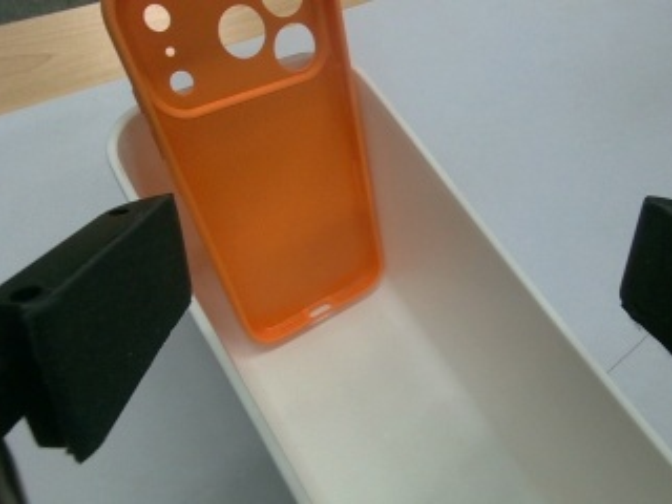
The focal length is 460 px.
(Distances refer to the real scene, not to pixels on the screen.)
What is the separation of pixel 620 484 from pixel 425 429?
8.3cm

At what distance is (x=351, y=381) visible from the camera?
0.706 feet

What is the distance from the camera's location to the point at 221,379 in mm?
212

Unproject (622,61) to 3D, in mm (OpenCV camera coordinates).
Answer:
(229, -152, 344)

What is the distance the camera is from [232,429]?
0.203m

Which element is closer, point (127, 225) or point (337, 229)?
point (127, 225)

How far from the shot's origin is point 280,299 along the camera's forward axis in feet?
0.708

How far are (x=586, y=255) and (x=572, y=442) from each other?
137 mm

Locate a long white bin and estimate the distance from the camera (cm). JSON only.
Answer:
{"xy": [517, 347], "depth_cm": 16.3}

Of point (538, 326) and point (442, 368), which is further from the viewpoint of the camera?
point (442, 368)

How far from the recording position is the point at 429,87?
30.8 cm

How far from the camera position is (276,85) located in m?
0.170

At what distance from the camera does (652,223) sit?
0.079 metres

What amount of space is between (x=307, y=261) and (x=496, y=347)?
91 mm

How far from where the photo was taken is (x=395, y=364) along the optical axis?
22.0 cm

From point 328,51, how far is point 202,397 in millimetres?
156

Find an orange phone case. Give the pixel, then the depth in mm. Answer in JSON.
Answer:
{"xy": [257, 166], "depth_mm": 180}

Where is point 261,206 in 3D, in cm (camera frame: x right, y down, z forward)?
(-3.0, -1.8, 18.9)

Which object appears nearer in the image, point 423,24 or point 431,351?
point 431,351
